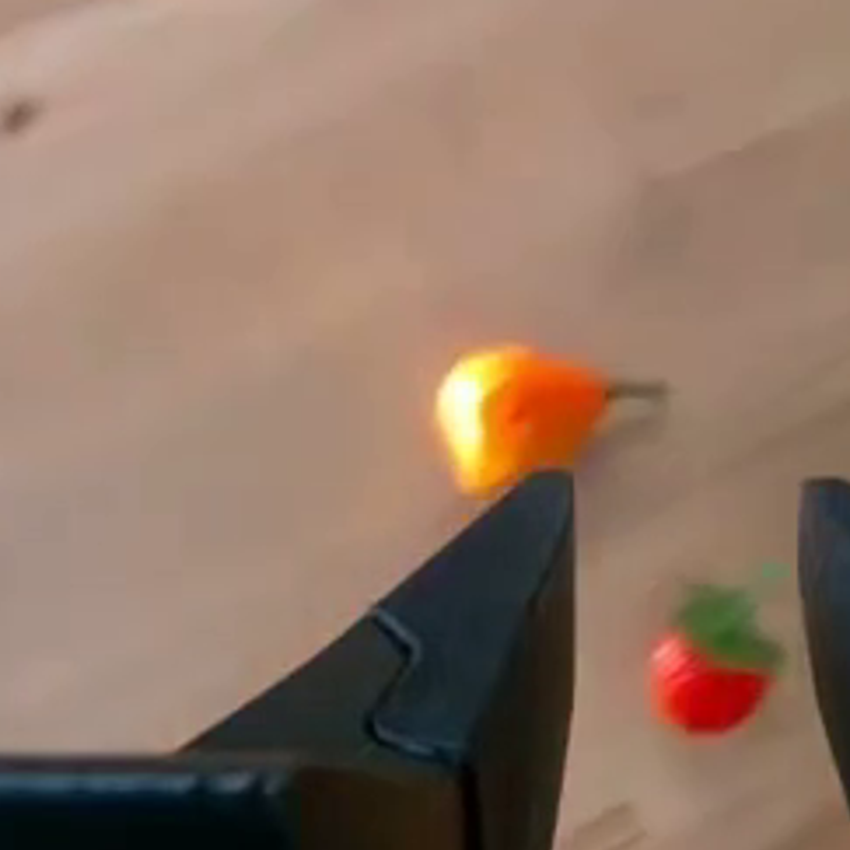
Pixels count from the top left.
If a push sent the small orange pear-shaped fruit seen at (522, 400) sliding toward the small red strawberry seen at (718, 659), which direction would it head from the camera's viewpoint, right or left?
right
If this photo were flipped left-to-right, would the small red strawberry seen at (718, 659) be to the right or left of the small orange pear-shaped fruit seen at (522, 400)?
left
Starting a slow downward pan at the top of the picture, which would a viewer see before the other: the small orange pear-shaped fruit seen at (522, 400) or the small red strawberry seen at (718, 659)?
the small orange pear-shaped fruit
